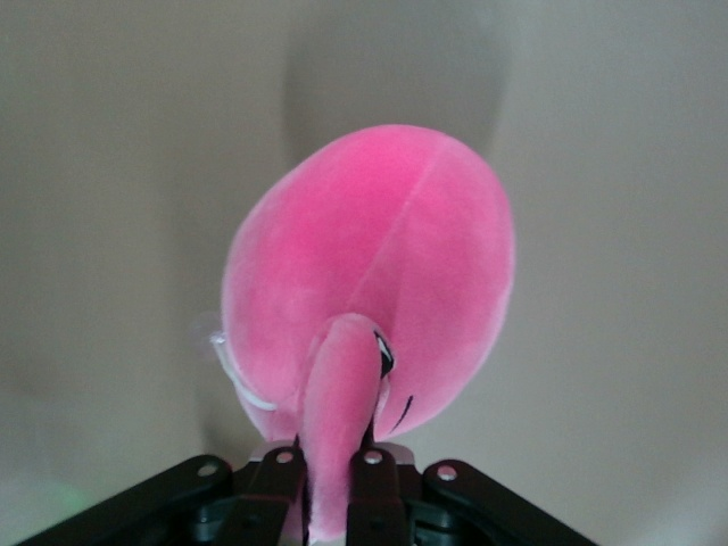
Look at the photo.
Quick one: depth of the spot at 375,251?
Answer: 176 mm.
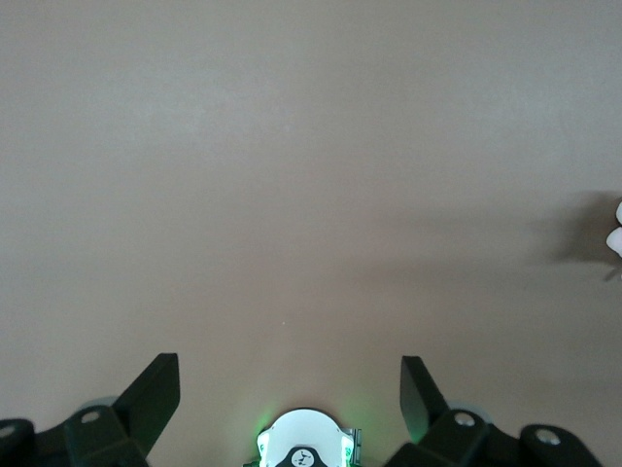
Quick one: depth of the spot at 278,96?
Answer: 581 mm.
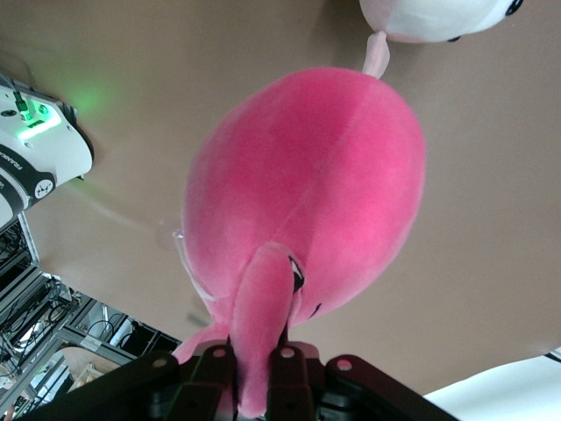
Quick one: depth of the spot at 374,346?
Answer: 815 mm.
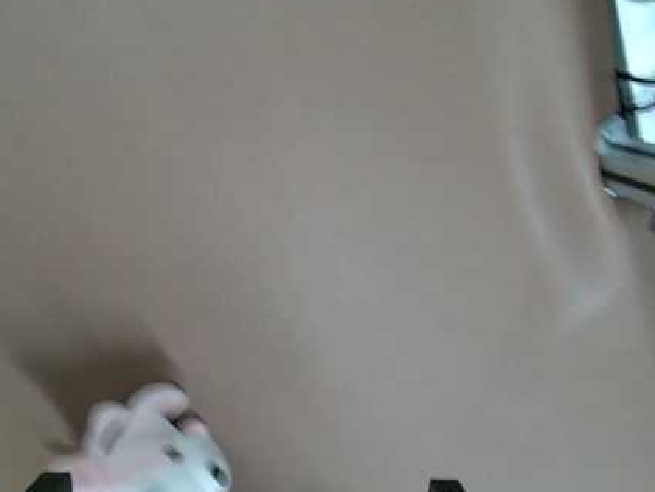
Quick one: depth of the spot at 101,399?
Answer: 552 mm.
